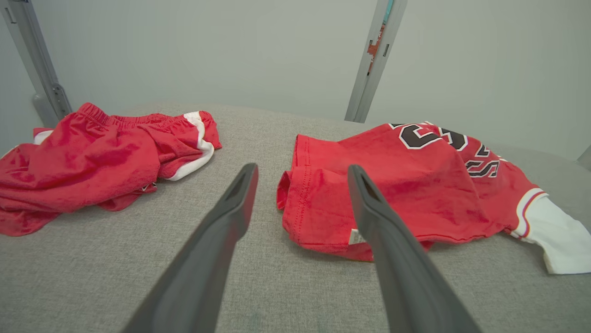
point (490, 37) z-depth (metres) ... 0.64
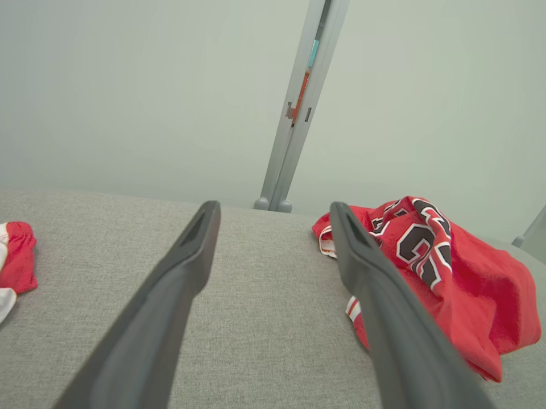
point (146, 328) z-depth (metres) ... 0.06
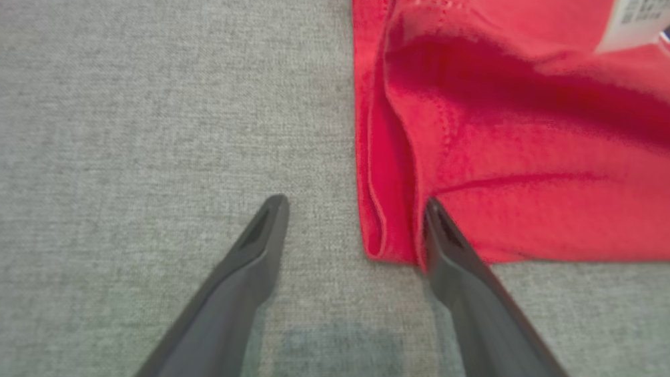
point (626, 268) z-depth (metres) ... 0.10
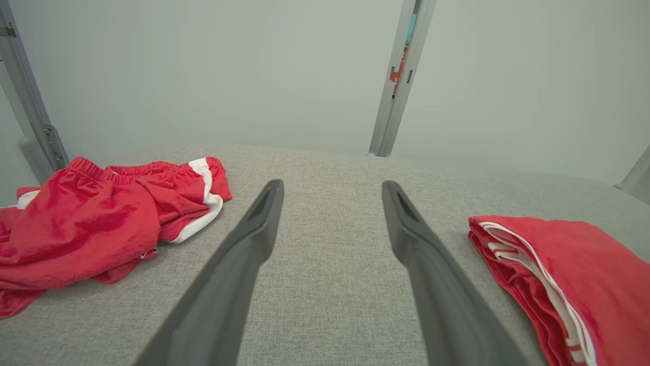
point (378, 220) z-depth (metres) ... 0.30
